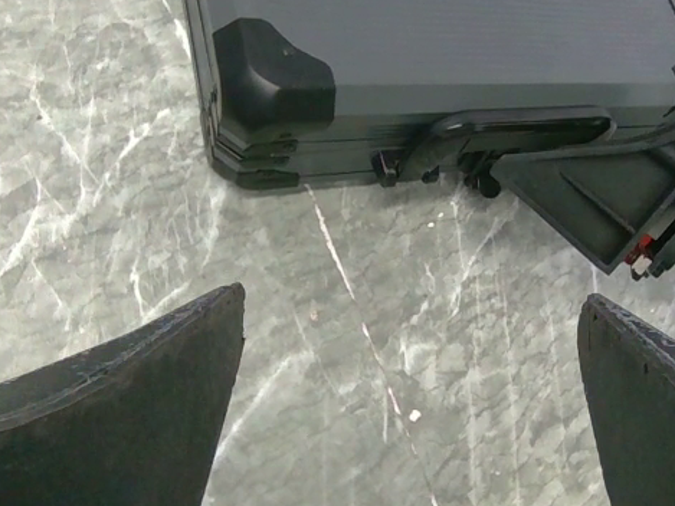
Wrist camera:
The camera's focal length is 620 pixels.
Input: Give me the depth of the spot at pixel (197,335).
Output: 12.8 cm.
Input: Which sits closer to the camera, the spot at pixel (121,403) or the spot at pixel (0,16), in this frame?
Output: The spot at pixel (121,403).
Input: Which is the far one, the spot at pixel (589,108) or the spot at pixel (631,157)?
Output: The spot at pixel (589,108).
